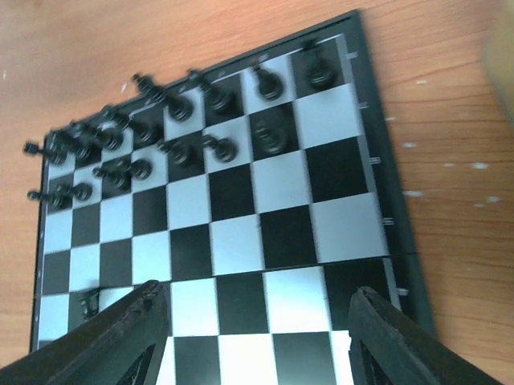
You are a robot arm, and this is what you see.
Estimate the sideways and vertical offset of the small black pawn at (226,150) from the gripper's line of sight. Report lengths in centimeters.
left 2.1 centimeters, up 0.7 centimeters
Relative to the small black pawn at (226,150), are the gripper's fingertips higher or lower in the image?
lower
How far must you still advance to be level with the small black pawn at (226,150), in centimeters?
10.8 centimeters
